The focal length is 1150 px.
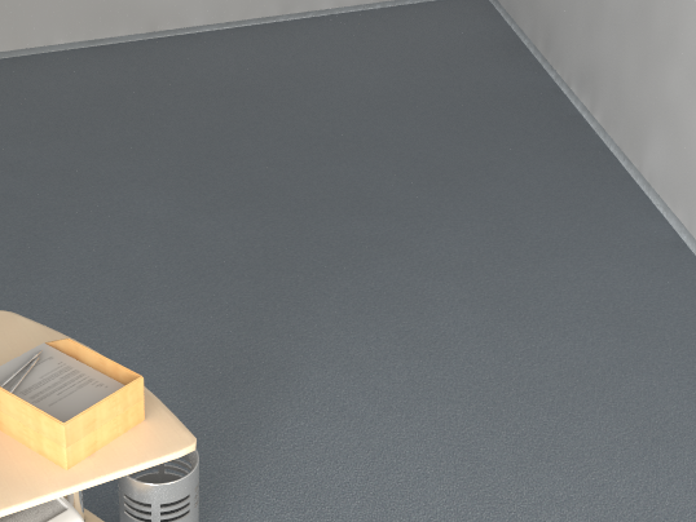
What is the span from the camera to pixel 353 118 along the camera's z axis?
6.09 m

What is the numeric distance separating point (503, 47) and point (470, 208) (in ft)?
8.01

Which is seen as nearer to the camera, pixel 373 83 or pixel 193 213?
pixel 193 213

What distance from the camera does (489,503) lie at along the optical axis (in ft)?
11.2

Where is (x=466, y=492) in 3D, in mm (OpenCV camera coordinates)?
(356, 700, 3463)

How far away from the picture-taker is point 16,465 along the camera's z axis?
2300 mm

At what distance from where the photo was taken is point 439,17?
7.83 meters

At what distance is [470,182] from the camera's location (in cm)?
546

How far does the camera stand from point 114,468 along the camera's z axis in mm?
2316

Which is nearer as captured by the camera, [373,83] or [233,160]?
[233,160]

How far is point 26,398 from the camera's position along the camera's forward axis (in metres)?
2.38

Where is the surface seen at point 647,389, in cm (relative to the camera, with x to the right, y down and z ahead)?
(104, 45, 403)

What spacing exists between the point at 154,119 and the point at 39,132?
23.4 inches

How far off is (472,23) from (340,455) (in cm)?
479

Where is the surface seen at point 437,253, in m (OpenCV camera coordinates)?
(0.37, -0.03, 4.81)

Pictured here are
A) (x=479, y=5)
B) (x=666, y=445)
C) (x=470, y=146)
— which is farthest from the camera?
(x=479, y=5)

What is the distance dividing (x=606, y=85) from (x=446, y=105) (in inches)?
33.6

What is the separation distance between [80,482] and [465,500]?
148 cm

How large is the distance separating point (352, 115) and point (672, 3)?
5.65ft

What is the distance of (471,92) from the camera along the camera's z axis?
6561 millimetres

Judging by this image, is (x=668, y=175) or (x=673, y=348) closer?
(x=673, y=348)

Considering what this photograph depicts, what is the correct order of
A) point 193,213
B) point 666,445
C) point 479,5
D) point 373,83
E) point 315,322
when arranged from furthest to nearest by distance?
point 479,5 > point 373,83 > point 193,213 > point 315,322 > point 666,445

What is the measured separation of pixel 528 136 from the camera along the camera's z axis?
6.03 metres
